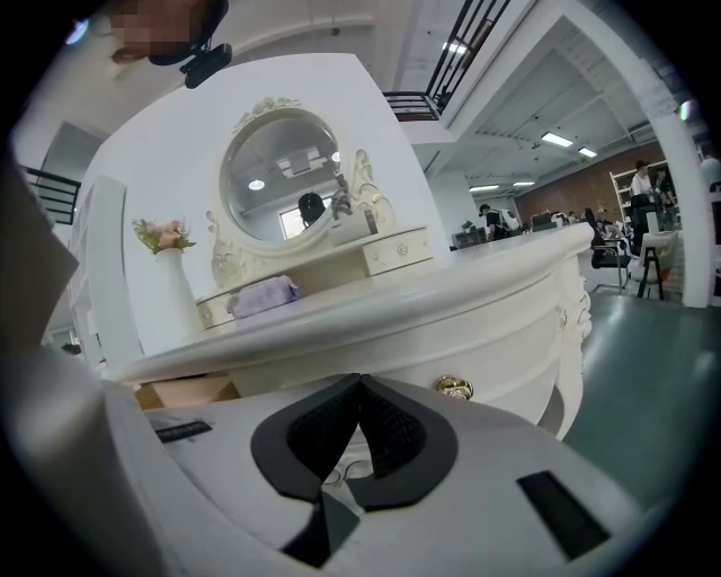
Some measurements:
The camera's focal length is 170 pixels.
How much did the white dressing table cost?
Can't tell from the photo.

Is the gold knob located at (455,388) less than 20 cm away from where the picture was taken?
Yes

Give me the direct distance from the surface at (447,191) to the gold knob located at (455,388). Give it in cm. Tell me briefly.
It's about 432.4 cm.

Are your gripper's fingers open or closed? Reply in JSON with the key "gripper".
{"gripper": "closed"}

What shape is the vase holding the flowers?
The vase is tall and slender.

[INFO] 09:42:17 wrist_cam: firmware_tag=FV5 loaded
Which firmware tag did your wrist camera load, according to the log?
The wrist camera loaded firmware tag FV5.

